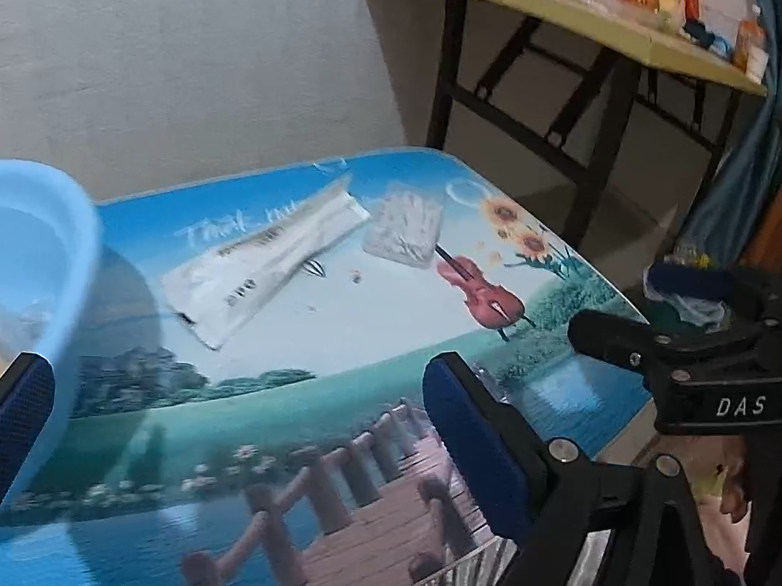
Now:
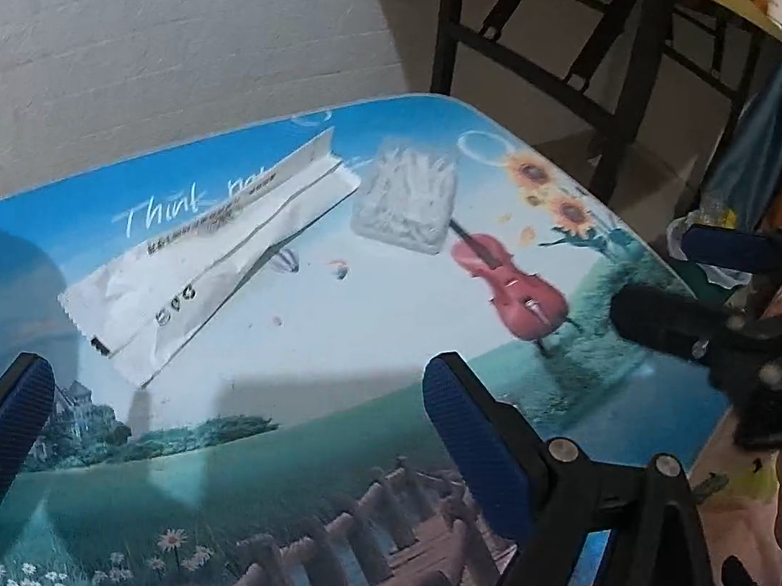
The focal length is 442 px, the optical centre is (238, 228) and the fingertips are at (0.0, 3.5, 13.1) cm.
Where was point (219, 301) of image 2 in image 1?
[271, 292]
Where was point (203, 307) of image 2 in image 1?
[260, 295]
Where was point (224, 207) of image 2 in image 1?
[273, 227]
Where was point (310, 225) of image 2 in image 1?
[333, 244]
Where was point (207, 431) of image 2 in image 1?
[266, 378]
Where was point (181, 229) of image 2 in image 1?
[241, 240]
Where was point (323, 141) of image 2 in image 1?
[341, 183]
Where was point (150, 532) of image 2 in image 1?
[227, 448]
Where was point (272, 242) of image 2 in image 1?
[307, 254]
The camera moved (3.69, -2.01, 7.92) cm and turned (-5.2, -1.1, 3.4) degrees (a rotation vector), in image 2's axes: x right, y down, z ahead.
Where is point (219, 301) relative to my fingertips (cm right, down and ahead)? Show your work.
In image 1: (271, 292)
Lens distortion: small
With the camera's turn undone = (271, 292) rotated by (5.2, 1.1, -3.4) degrees = (282, 249)
Parallax in x = 282 - 219 = 63 px
Pixels from centre = 282 - 238 = 44 px
Depth = (focal length * move right - pixels from centre * move ahead) / parallax = (442 * 3.69 - 44 * 7.92) / 63 = (1630.98 - 348.48) / 63 = 1282.5 / 63 = 20.4 cm
Right of the camera = (x - centre x) * depth / focal length = (219 - 238) * 20.4 / 442 = -0.9 cm
Down from the camera = (y - centre y) * depth / focal length = (301 - 228) * 20.4 / 442 = 3.4 cm
Offset = (right, down, depth) - fingertips = (-0.9, 3.4, 20.4) - (0.0, 3.5, 13.1) = (-0.9, -0.1, 7.3) cm
Between the fingers? no
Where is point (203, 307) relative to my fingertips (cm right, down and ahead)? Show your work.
In image 1: (260, 295)
Lens distortion: small
With the camera's turn undone = (260, 295) rotated by (5.2, 1.1, -3.4) degrees = (271, 253)
Parallax in x = 271 - 203 = 68 px
Pixels from centre = 271 - 238 = 33 px
Depth = (focal length * move right - pixels from centre * move ahead) / parallax = (442 * 3.69 - 33 * 7.92) / 68 = (1630.98 - 261.36) / 68 = 1369.62 / 68 = 20.1 cm
Right of the camera = (x - centre x) * depth / focal length = (203 - 238) * 20.1 / 442 = -1.6 cm
Down from the camera = (y - centre y) * depth / focal length = (307 - 228) * 20.1 / 442 = 3.6 cm
Offset = (right, down, depth) - fingertips = (-1.6, 3.6, 20.1) - (0.0, 3.5, 13.1) = (-1.6, 0.1, 7.0) cm
Between the fingers? no
